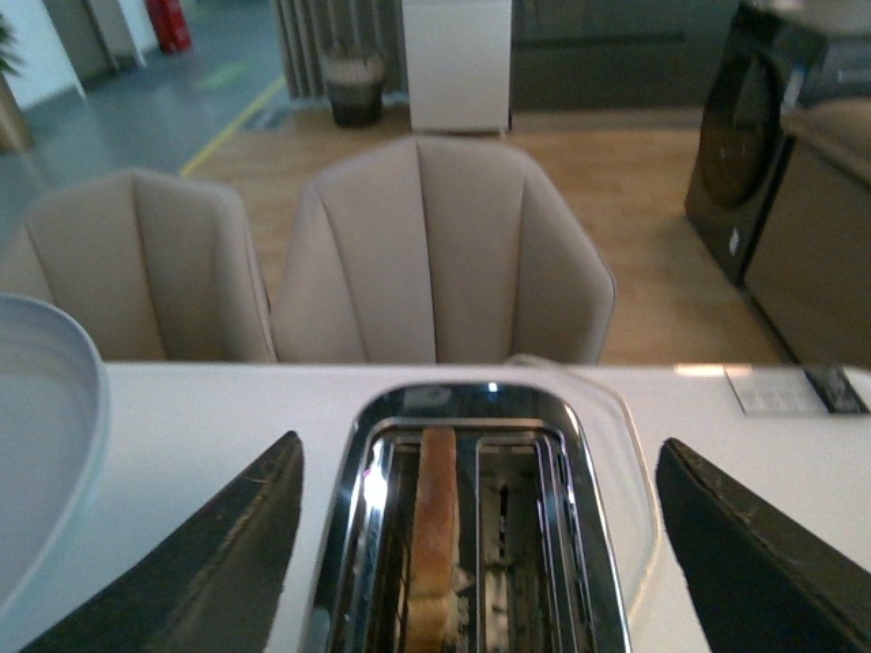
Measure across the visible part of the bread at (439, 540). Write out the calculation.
Physical size ≈ 2.1 cm
Opposite edges: (413, 538), (456, 542)
Size in the image = sqrt((456 - 413)^2 + (542 - 538)^2) = 43 px
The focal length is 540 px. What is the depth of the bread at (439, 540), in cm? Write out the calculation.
Distance from the camera = focal length * physical size / size in the image = 540 * 2.1 / 43 = 26.4 cm
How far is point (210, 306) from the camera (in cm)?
78.9
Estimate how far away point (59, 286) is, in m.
0.812
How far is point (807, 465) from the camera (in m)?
0.537
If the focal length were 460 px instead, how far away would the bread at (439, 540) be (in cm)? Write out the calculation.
Distance from the camera = focal length * physical size / size in the image = 460 * 2.1 / 43 = 22.5 cm
